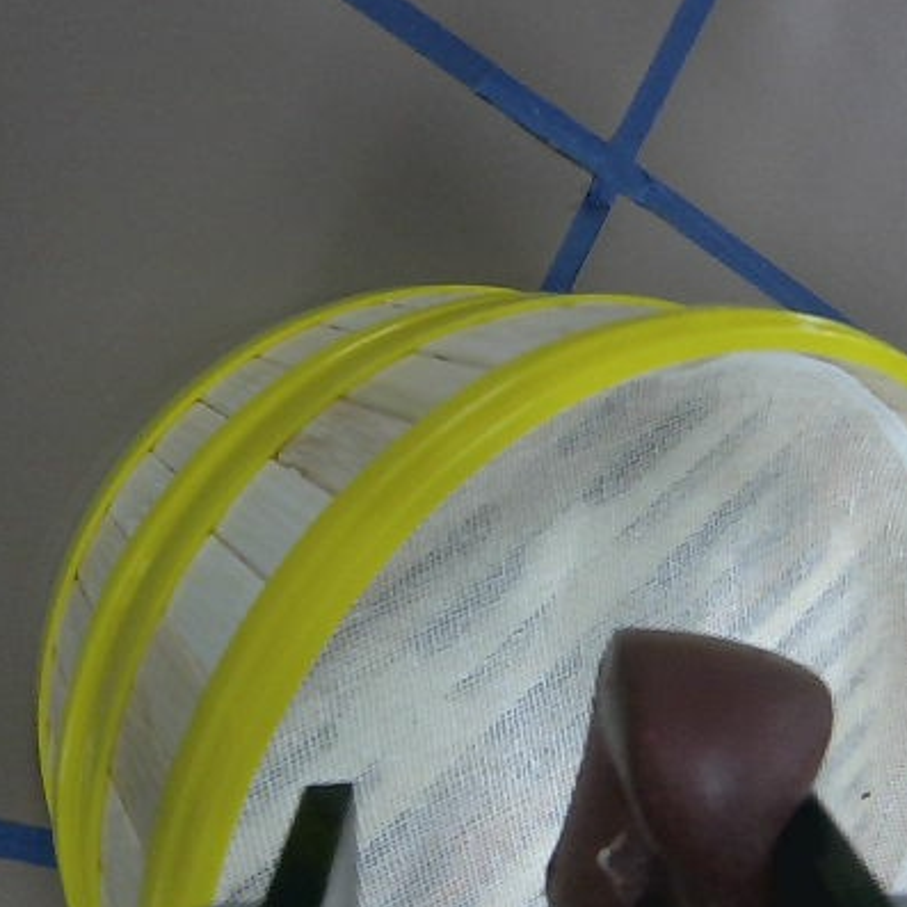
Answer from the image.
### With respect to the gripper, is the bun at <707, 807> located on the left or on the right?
right

